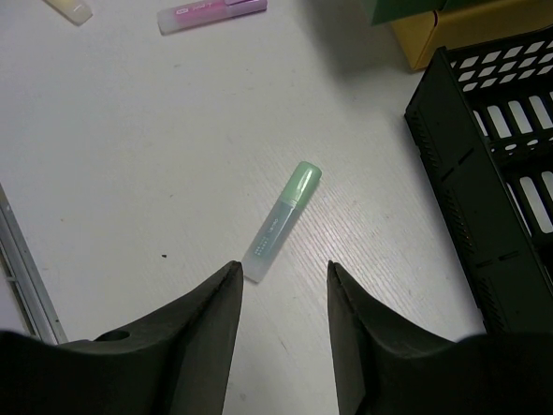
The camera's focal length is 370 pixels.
Determine how far the end effector tips are from the pink marker located at column 173, row 19.
[1] 36.3 cm [2] 23.1 cm
Answer: 1
In a straight line, how far is the green marker located at column 302, row 185 from the fingertips?
[1] 19.5 cm [2] 41.6 cm
Answer: 1
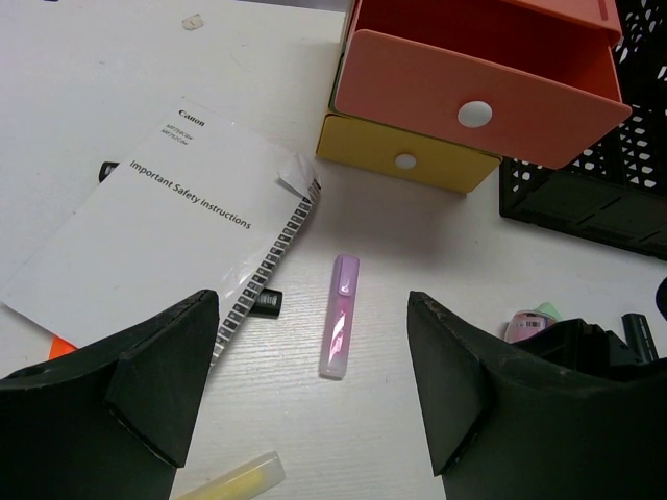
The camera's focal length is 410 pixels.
Determine how far the end effector tips are from the spiral notebook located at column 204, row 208.
[1] 26.5 cm [2] 16.3 cm [3] 10.0 cm
Answer: 1
In a straight line, how far is the purple highlighter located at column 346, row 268 from the fingertips?
[1] 24.9 cm [2] 50.3 cm
Answer: 1
